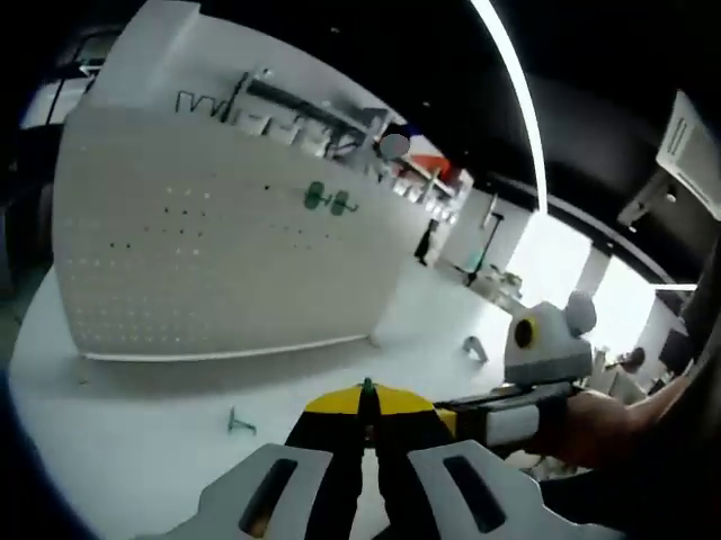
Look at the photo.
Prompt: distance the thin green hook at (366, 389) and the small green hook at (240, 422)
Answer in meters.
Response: 0.291

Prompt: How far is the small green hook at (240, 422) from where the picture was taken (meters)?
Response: 0.269

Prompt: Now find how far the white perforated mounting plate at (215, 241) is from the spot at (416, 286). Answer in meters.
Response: 1.143

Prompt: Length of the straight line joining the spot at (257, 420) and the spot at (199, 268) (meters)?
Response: 0.239

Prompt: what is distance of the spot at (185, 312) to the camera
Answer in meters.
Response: 0.284

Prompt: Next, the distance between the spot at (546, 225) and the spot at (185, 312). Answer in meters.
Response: 6.007

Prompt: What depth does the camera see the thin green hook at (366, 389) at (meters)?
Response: 0.108

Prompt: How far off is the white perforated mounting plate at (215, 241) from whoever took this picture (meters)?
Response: 0.275

